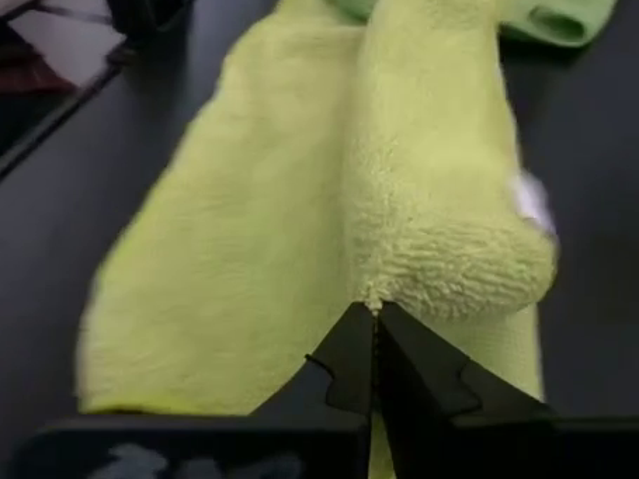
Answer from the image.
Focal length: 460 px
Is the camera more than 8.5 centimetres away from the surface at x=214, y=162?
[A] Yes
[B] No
[A]
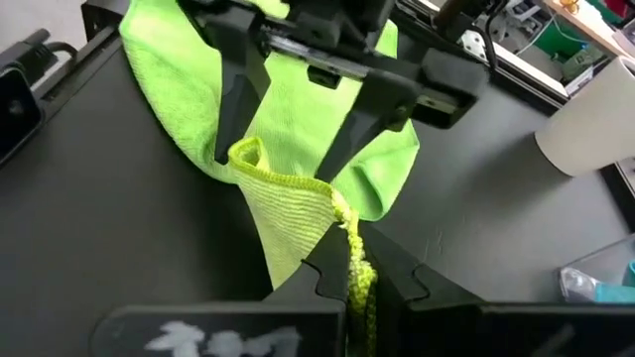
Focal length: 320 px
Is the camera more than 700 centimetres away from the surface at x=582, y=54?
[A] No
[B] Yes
[A]
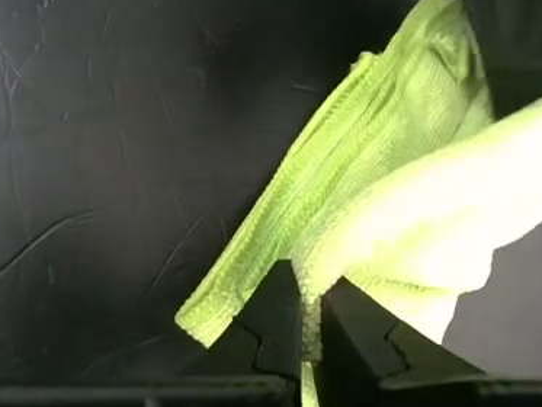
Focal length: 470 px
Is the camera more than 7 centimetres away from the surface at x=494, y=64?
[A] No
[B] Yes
[B]
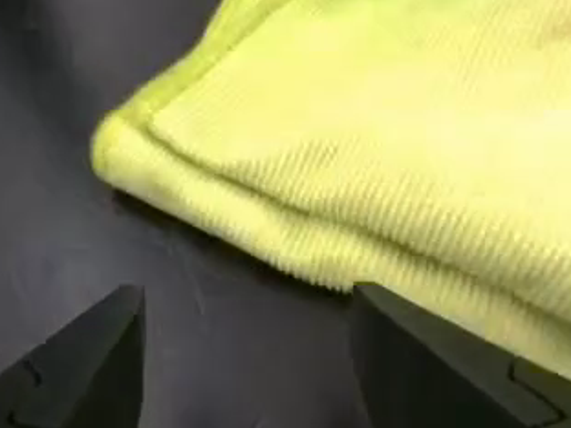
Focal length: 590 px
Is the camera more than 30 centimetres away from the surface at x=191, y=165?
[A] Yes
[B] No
[B]
